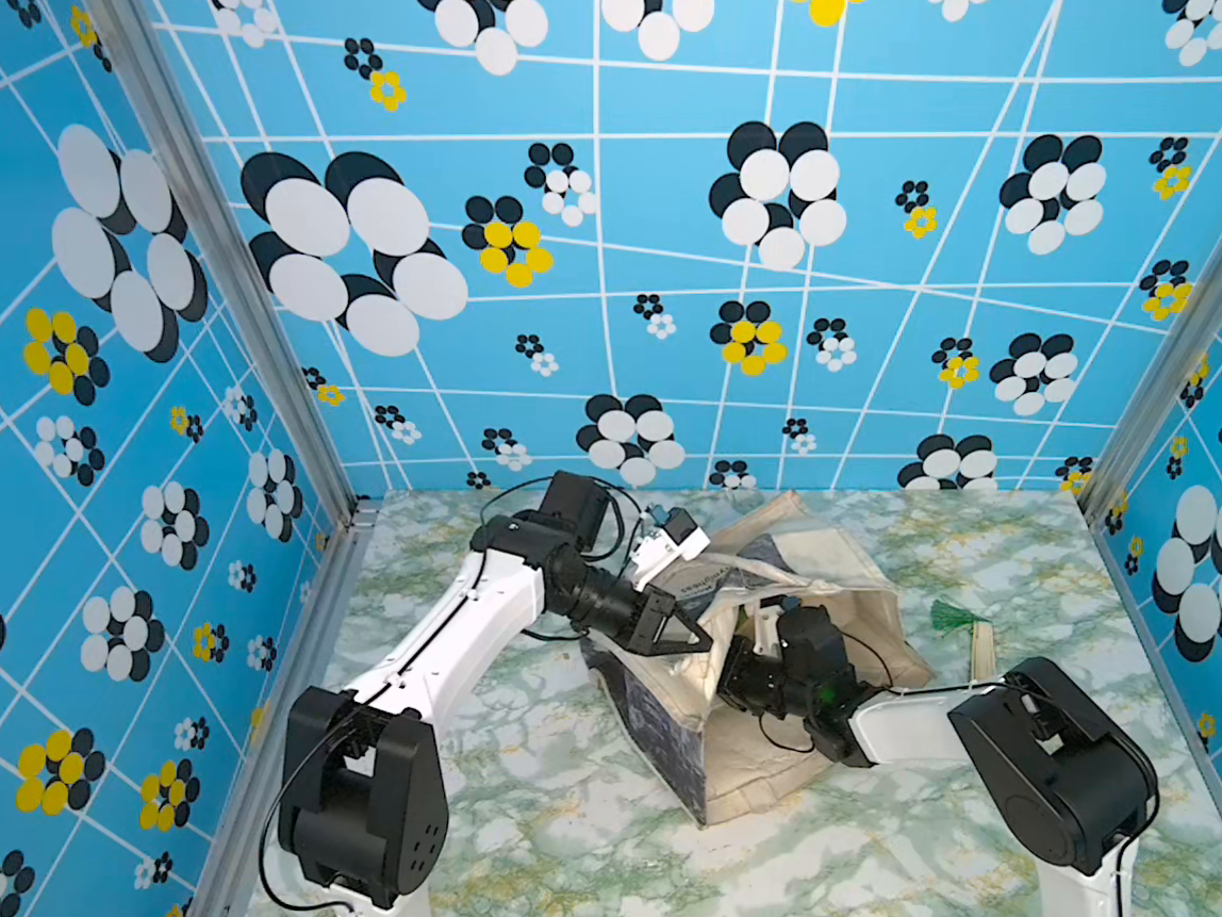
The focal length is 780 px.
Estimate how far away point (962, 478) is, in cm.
123.2
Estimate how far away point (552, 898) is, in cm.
85.9
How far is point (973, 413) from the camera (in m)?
1.136
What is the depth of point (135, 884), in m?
0.813
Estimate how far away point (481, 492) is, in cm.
125.3
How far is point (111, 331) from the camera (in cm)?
76.7
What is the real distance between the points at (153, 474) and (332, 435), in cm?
32.8
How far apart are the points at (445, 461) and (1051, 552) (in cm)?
92.6
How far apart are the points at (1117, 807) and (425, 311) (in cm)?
93.2
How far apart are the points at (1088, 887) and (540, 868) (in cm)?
55.5
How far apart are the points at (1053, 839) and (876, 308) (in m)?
0.711
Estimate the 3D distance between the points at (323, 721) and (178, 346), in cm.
61.5
